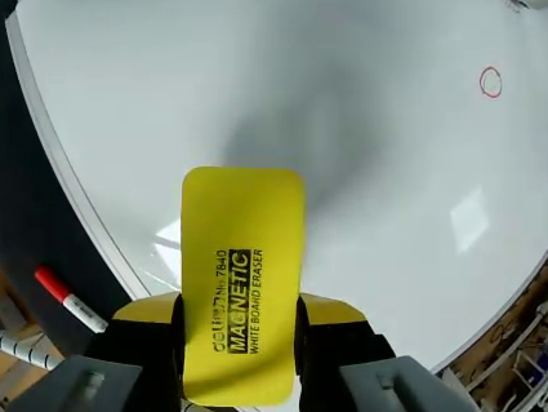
Query: Along the viewing direction, how far away is the surface at [404, 230]?
Result: The depth of the surface at [404, 230] is 190mm.
Query: Could you estimate how far the surface at [172, 242] is from the camera?
Result: The surface at [172, 242] is at a depth of 176mm.
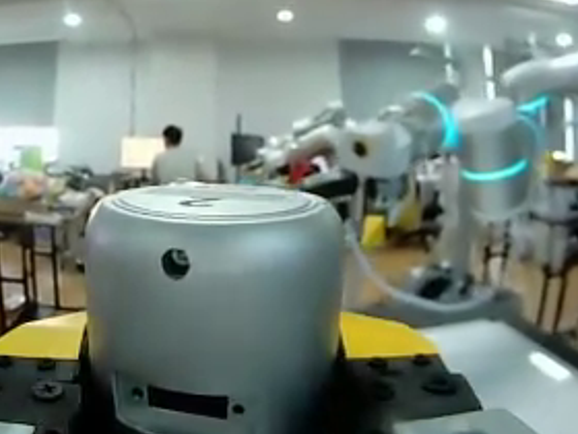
Query: Along the viewing direction, how far away is the surface at [145, 356]?
Result: The depth of the surface at [145, 356] is 74mm.
Query: Could you estimate how far the surface at [372, 401] is from the camera?
Result: The surface at [372, 401] is at a depth of 75mm.
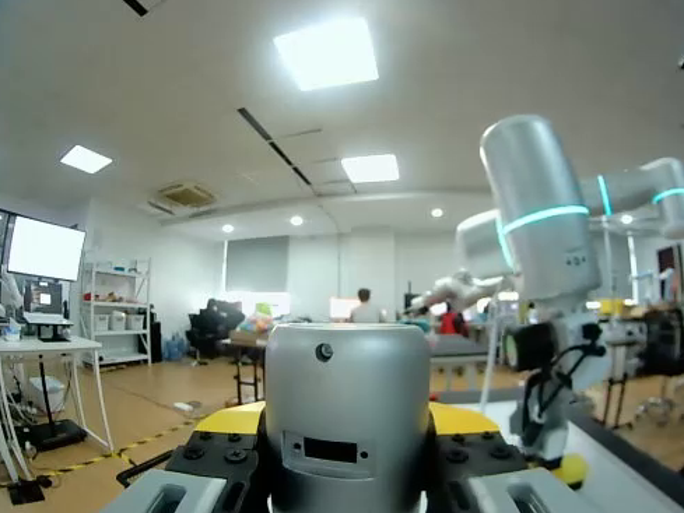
Query: Along the viewing direction, how far away is the surface at [535, 340]?
Result: The depth of the surface at [535, 340] is 220mm.
Query: Could you estimate how far the surface at [543, 137] is from the camera?
Result: The surface at [543, 137] is at a depth of 229mm.
